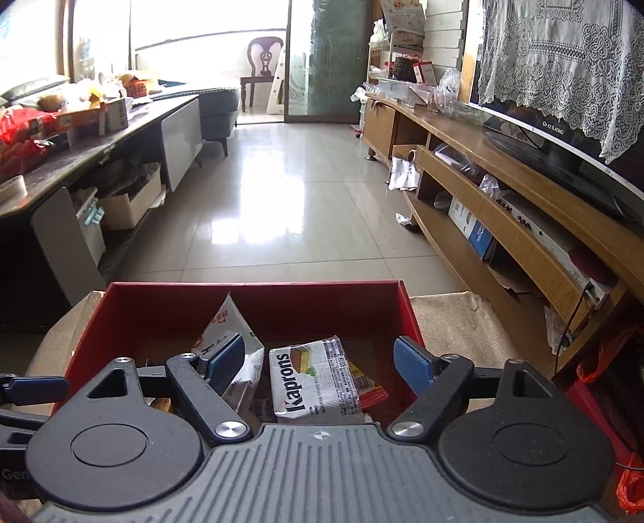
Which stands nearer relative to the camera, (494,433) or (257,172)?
(494,433)

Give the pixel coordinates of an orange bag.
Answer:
(612, 354)

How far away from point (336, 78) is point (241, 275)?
2215mm

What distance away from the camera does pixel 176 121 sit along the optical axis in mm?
908

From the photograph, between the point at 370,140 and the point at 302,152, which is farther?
the point at 302,152

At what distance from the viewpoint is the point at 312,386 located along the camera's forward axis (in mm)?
190

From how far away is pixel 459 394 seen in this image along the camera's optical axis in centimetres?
7.1

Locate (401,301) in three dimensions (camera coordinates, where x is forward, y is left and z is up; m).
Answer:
(0.246, -0.066, -0.026)

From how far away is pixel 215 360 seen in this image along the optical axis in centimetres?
9.8

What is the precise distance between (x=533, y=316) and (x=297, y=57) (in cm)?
250.1

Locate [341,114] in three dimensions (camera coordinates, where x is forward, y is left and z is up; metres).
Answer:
(2.365, -0.161, 1.366)

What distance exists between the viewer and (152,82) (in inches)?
52.04

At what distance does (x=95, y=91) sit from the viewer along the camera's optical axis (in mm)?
622

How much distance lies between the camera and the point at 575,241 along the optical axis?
0.385 metres

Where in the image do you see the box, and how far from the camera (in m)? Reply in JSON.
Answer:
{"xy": [257, 293], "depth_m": 0.252}

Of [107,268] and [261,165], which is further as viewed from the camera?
[261,165]

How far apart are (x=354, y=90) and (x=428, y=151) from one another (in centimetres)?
192.9

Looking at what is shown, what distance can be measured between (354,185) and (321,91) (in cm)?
153.6

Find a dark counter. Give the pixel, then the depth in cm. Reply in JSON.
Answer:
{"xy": [81, 157], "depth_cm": 41.8}

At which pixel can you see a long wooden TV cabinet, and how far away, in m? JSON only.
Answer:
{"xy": [523, 193], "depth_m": 0.408}

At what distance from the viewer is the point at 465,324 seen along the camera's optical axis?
305 mm
